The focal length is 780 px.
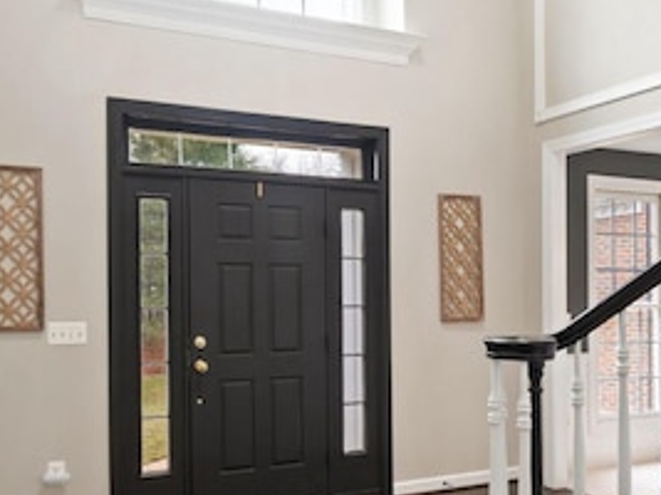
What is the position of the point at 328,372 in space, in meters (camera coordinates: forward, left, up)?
(4.81, 0.02, -0.79)

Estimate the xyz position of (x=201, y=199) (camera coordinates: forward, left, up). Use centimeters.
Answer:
(447, 75, 27)

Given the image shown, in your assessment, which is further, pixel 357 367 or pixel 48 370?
pixel 357 367

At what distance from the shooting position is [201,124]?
454 cm

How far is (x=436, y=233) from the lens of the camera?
519 centimetres

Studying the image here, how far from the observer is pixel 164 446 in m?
4.31

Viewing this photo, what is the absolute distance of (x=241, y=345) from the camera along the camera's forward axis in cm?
454

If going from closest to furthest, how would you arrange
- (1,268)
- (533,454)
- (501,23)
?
1. (533,454)
2. (1,268)
3. (501,23)

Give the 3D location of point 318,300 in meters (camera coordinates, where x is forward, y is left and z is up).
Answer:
(4.80, 0.08, -0.34)

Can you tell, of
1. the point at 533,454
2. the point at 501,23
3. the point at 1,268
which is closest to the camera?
the point at 533,454

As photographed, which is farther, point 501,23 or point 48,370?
point 501,23

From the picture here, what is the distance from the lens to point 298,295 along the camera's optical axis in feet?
15.6

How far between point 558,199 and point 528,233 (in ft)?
1.01

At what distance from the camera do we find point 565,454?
5.26 metres

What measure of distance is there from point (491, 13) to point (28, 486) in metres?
4.24

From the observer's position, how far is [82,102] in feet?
13.8

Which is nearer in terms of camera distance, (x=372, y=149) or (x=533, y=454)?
(x=533, y=454)

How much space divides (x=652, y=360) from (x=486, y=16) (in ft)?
10.6

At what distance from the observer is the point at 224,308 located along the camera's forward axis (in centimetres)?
450

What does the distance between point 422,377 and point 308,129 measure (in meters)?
1.76

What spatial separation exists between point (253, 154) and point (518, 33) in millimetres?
2208

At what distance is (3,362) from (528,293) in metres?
3.48

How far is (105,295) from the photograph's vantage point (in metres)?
4.17
